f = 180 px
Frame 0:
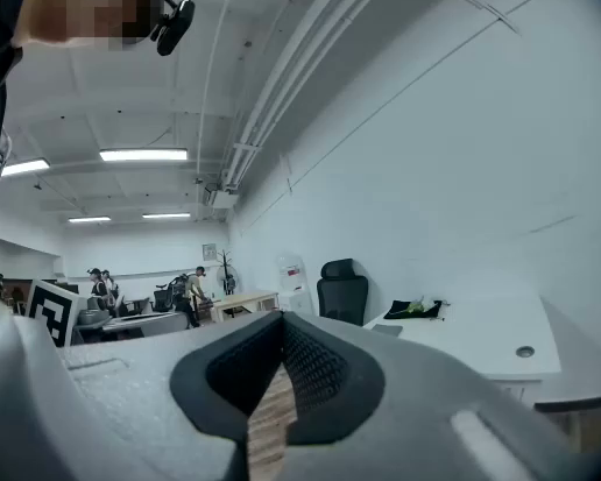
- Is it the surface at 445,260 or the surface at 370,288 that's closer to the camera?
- The surface at 445,260, by the look of it.
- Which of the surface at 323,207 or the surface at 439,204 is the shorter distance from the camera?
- I'd say the surface at 439,204.
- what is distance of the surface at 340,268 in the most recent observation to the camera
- Roughly 152.9 centimeters.
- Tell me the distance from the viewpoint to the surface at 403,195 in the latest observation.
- 108.3 centimeters from the camera.
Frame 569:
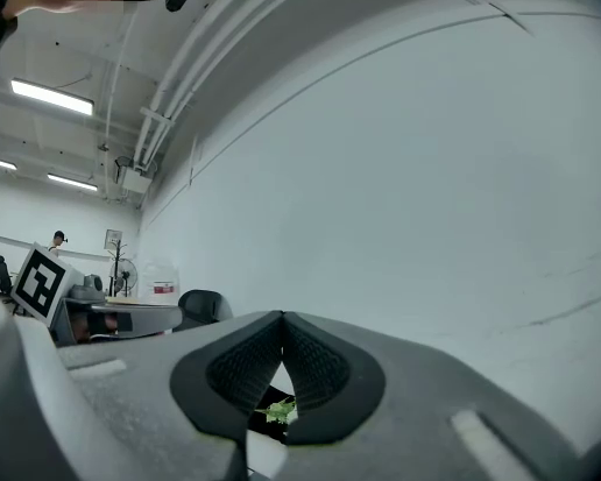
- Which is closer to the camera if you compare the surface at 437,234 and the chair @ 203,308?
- It looks like the surface at 437,234 is nearer.
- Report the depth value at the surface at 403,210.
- It's roughly 46.9 centimeters from the lens.
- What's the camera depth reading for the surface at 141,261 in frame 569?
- Estimated at 288.9 centimeters.
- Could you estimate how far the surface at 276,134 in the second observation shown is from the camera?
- Its depth is about 81.7 centimeters.
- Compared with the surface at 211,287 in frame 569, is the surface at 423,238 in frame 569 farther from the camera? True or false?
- false
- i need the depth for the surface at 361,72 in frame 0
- It's roughly 110.3 centimeters from the lens.
